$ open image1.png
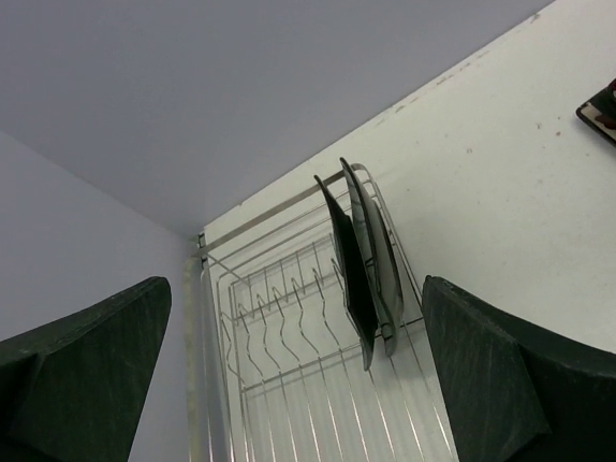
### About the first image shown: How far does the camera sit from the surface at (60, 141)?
58.1 cm

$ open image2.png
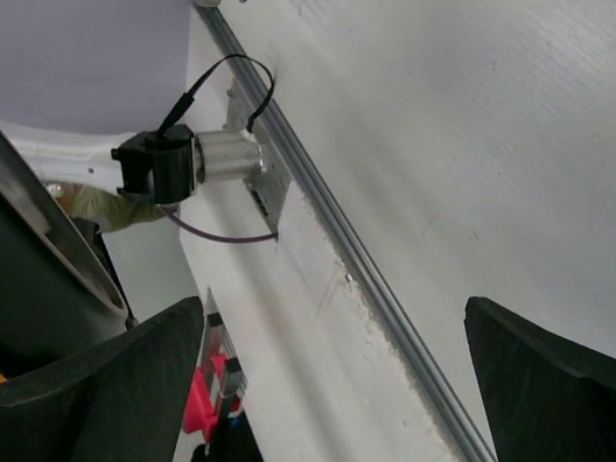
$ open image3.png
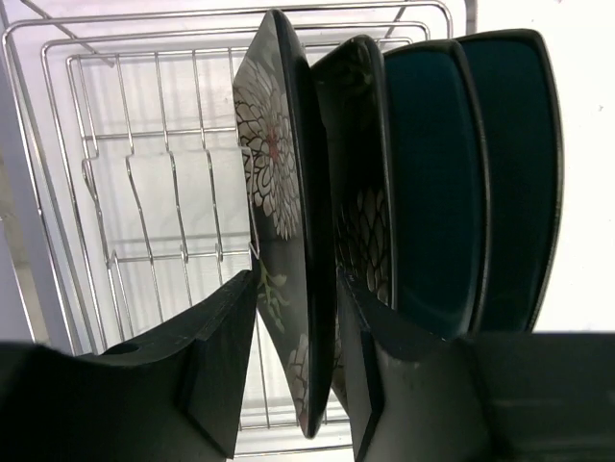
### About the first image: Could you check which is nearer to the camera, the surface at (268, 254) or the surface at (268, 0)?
the surface at (268, 0)

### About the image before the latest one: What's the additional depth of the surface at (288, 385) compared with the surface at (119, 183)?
14.6 cm

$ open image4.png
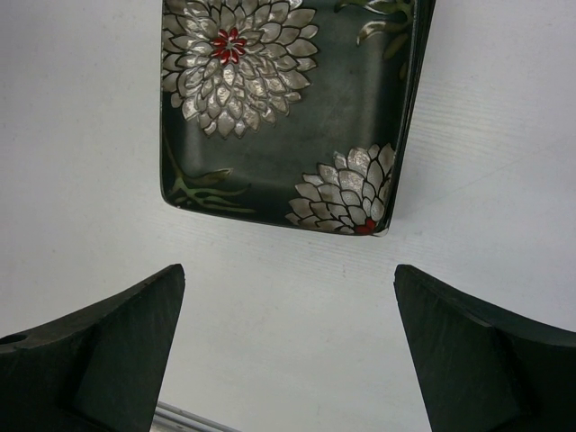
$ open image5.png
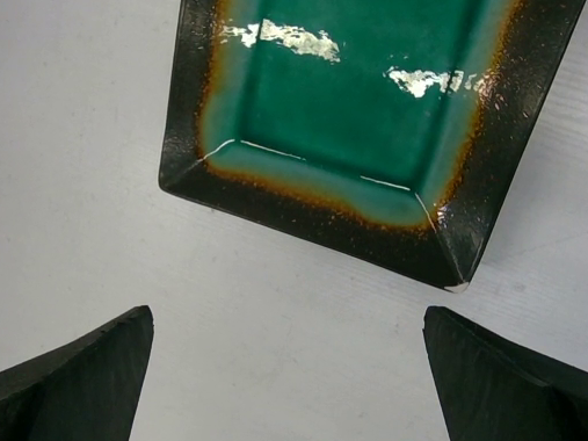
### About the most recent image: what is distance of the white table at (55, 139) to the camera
37.3 cm

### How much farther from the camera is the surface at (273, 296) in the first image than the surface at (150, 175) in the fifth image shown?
28.8 cm

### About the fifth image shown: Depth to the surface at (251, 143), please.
28.1 cm

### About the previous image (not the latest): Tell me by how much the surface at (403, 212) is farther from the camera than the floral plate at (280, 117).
5.3 cm

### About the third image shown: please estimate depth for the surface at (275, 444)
42.6 cm

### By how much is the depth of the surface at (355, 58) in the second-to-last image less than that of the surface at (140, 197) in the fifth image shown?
10.2 cm

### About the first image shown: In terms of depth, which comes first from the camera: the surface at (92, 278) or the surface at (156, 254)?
the surface at (92, 278)

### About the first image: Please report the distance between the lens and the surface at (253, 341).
61.8 cm

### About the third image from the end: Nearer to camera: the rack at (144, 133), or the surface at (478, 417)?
the surface at (478, 417)

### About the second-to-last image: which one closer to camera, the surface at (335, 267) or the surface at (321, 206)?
the surface at (321, 206)

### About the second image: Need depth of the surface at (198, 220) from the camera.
97.0 cm

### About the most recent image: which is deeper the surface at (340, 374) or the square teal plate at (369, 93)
the surface at (340, 374)

